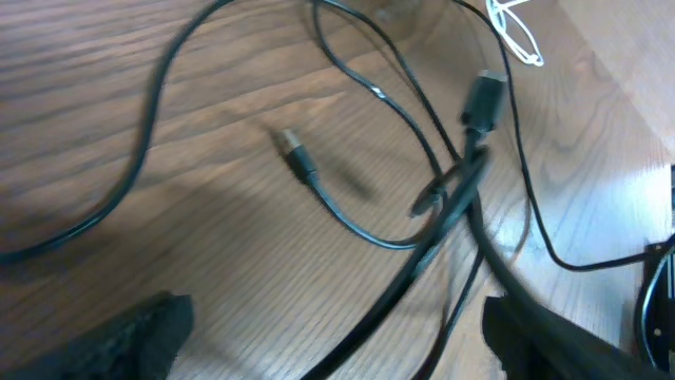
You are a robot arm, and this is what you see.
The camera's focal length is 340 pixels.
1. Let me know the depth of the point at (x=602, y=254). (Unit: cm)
38.6 cm.
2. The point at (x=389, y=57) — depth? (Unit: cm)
30.6 cm.
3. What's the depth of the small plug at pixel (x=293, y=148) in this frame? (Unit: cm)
20.4 cm.
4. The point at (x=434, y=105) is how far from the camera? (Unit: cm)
31.5 cm.
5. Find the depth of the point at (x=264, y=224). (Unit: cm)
18.6 cm.
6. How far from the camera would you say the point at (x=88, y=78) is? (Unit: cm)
16.4 cm.
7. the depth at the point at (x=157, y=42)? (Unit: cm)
19.1 cm.
